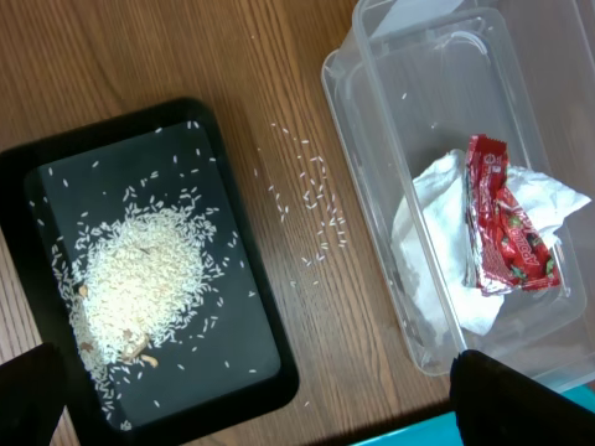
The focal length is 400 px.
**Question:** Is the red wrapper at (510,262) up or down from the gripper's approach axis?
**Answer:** Down

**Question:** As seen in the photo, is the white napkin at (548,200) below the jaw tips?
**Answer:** No

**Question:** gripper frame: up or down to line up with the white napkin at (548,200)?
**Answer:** Down

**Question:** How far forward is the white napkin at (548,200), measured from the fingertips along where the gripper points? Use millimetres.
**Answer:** 247 mm

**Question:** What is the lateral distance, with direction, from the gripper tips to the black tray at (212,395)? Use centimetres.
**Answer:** 4.5 cm left

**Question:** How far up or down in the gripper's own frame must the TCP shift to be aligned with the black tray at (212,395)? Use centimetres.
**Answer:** 23.2 cm down

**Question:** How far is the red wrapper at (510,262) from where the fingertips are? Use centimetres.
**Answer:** 31.4 cm

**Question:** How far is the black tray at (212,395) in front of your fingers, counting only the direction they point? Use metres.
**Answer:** 0.192 m

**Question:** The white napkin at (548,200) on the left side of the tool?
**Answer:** No

